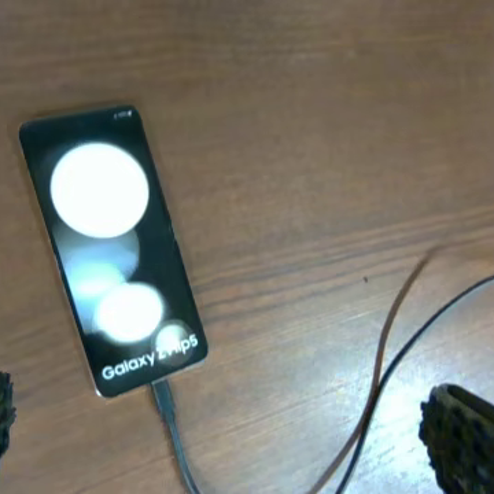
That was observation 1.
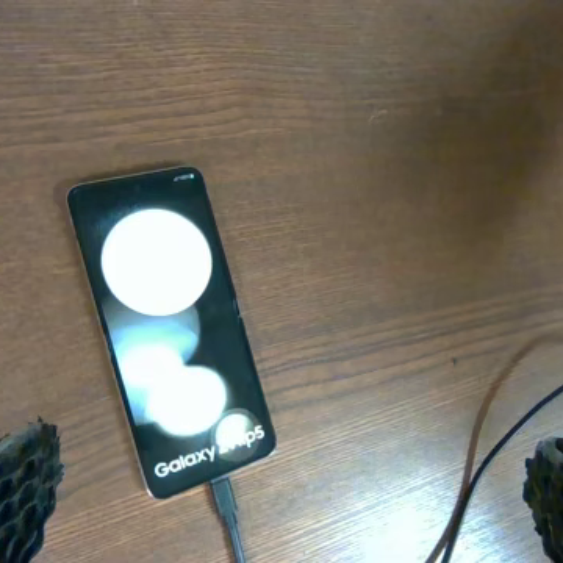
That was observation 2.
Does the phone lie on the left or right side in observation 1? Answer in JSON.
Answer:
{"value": "left"}
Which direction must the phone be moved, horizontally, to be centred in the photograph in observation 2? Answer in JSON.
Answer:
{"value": "right"}
